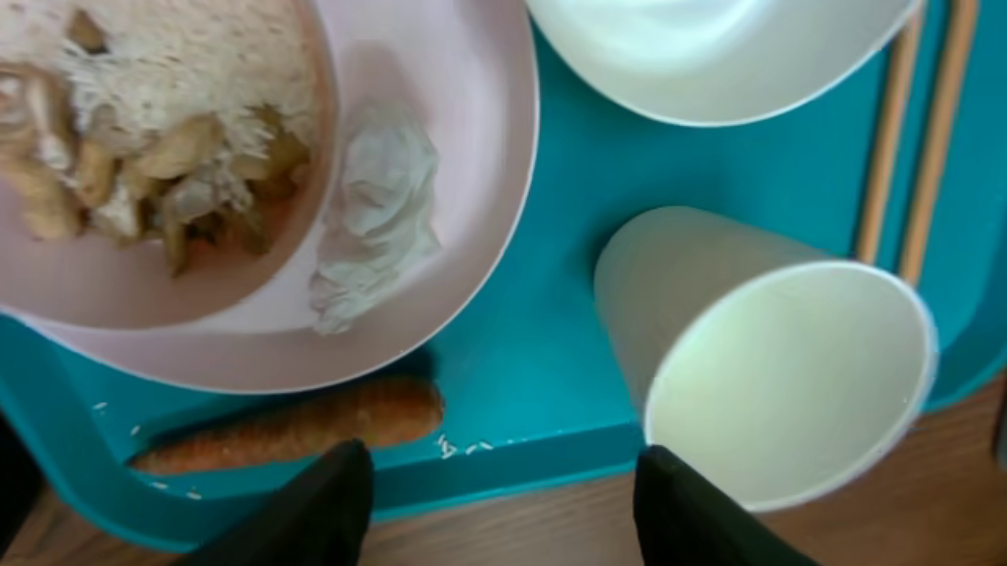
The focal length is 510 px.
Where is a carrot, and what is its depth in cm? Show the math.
Position in the image: (383, 411)
Endpoints: (137, 457), (441, 401)
Size in the image = √((441 - 137)² + (457 - 401)²) = 309 px
True size ≈ 12.4 cm
Distance from the camera = focal length × true size / size in the image = 510 × 12.4 / 309 = 20.5 cm
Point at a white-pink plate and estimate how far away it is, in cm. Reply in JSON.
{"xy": [438, 54], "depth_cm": 16.3}
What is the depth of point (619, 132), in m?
0.183
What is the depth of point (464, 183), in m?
0.176
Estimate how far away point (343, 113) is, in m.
0.161
